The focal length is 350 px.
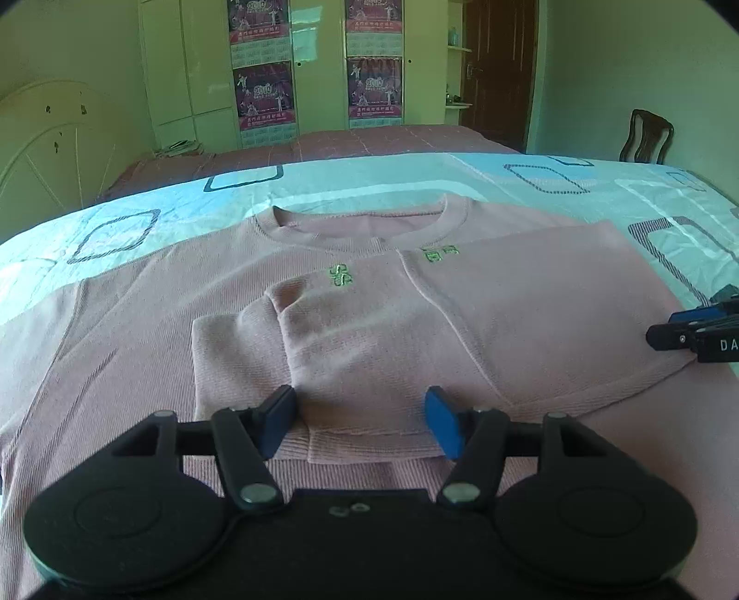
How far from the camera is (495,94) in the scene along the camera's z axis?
8.325 feet

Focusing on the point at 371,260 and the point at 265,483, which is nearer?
the point at 265,483

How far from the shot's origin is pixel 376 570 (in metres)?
0.042

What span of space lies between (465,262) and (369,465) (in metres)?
0.167

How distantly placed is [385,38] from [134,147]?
1728 millimetres

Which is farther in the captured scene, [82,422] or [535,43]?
[535,43]

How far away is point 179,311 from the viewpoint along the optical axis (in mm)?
209

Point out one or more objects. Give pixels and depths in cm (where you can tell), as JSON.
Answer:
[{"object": "pink long-sleeved sweater", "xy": [153, 333], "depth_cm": 19.5}, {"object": "cream headboard", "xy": [51, 139]}, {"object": "wooden chair", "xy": [647, 139]}, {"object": "sleeve cuff", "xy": [240, 360], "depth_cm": 17.7}, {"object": "reddish bedspread", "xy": [324, 148], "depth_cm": 136.1}, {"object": "brown door", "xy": [499, 69], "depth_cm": 237.0}]

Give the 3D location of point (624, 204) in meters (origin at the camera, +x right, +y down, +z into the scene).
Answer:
(0.376, -0.159, 0.373)

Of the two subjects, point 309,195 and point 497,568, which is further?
point 309,195

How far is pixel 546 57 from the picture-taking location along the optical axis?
2.260 m

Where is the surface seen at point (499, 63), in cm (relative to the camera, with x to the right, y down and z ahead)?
(123.7, -228.4, 232.2)

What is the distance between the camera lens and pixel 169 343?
18.8 cm

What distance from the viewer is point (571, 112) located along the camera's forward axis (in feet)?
7.449

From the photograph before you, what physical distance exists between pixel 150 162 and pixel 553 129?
328.9 cm

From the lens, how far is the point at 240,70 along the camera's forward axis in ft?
5.576

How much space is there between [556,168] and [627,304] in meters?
0.360

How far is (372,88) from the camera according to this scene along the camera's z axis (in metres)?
1.980
